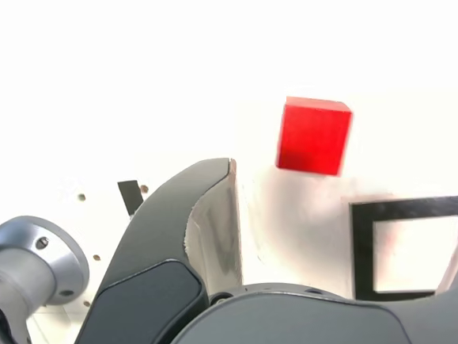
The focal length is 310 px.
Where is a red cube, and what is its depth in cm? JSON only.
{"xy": [316, 126], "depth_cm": 18.0}
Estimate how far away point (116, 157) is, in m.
0.260
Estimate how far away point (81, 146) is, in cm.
26.2
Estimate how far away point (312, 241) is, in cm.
26.1
